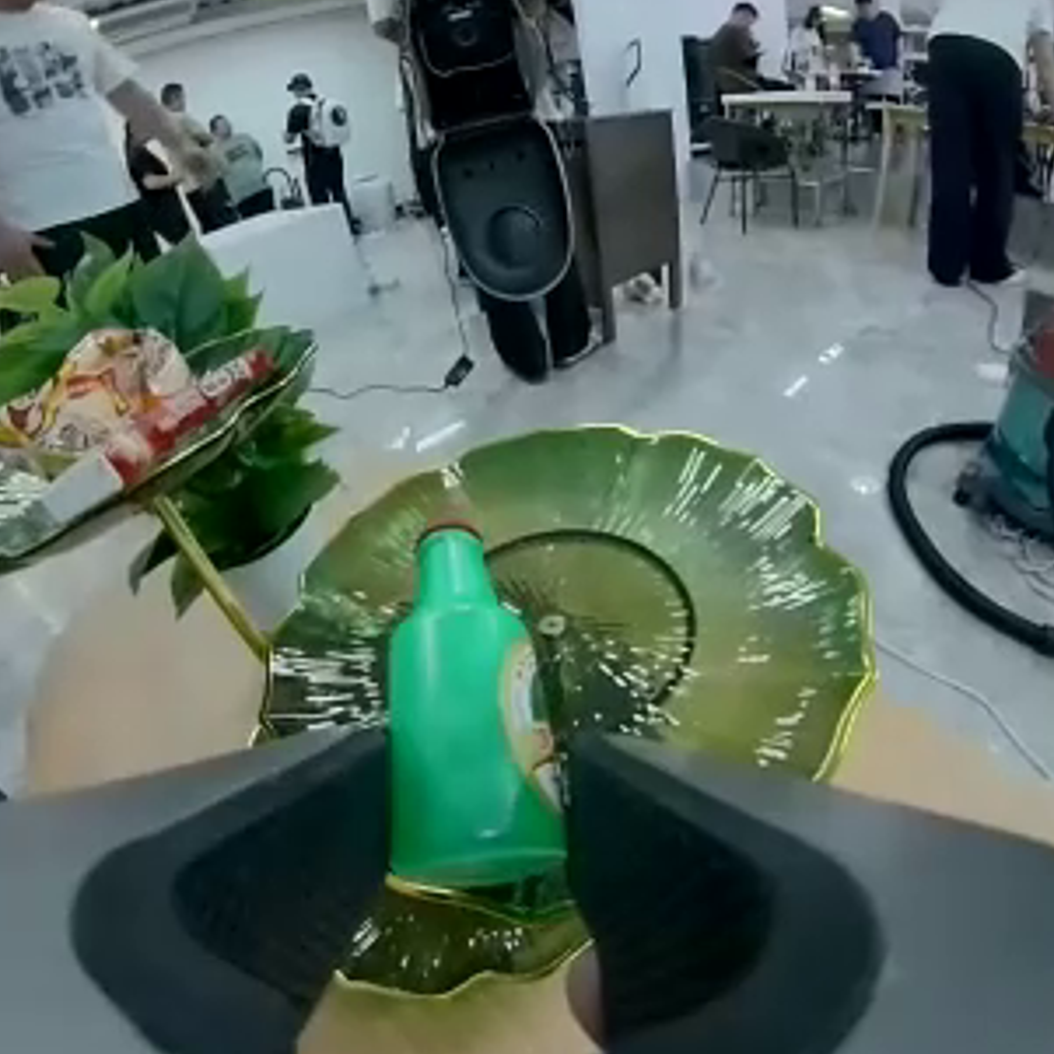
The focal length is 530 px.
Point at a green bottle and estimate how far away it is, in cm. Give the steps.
Position in the image: (474, 705)
Edges: (386, 710), (537, 707)
Size in the image = sqrt((537 - 386)^2 + (710 - 707)^2) = 151 px
Physical size ≈ 3.4 cm
Distance from the camera = focal length * physical size / size in the image = 530 * 3.4 / 151 = 11.9 cm
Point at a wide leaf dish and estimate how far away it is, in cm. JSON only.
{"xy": [782, 607], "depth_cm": 15.9}
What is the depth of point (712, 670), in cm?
15.7
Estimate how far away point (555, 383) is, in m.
1.675
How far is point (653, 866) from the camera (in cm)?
7.6
